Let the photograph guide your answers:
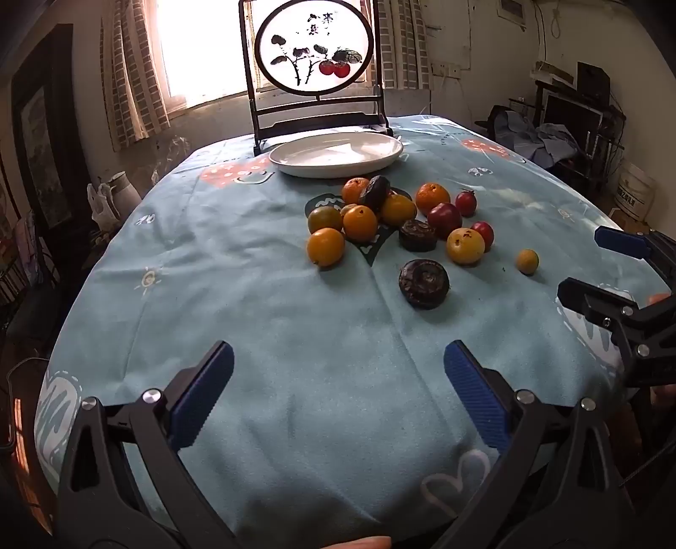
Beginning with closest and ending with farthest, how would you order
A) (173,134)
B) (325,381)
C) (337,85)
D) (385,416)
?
(385,416) → (325,381) → (337,85) → (173,134)

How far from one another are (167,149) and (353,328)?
1.369m

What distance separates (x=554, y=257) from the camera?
224mm

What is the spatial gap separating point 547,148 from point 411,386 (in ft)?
4.151

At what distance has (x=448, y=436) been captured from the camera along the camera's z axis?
118 millimetres

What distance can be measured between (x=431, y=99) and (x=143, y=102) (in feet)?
4.809

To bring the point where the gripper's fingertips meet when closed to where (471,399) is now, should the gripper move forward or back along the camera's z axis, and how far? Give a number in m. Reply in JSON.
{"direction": "back", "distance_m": 0.051}

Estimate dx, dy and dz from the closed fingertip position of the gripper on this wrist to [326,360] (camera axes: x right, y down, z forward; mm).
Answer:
(-8, 30, 44)

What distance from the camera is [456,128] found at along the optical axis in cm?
64.4

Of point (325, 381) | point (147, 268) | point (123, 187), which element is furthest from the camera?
point (123, 187)

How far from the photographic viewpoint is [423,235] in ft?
0.817

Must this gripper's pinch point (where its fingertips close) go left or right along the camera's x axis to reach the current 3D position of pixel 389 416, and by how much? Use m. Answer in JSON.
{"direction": "right", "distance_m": 0.031}

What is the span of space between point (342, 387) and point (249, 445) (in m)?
0.072

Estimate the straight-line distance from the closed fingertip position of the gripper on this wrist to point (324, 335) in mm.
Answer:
65

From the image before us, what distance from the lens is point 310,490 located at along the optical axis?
0.335 feet

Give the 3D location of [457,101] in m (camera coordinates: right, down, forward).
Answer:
(0.675, -0.941, 1.140)

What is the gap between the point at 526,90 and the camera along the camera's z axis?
102.6 cm

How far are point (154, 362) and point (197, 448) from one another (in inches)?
3.65

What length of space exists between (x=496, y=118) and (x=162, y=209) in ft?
4.655

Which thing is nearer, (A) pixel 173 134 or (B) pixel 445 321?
(B) pixel 445 321

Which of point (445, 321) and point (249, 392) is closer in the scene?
point (249, 392)

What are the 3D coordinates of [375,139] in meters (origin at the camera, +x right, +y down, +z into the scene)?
(0.082, -0.281, 0.516)

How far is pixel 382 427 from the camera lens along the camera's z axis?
0.130 meters

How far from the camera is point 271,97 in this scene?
103.4 cm

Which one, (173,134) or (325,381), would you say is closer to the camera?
(325,381)

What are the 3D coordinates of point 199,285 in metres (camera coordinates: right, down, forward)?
(-0.144, 0.018, 0.243)

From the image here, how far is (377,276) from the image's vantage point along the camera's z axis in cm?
23.6
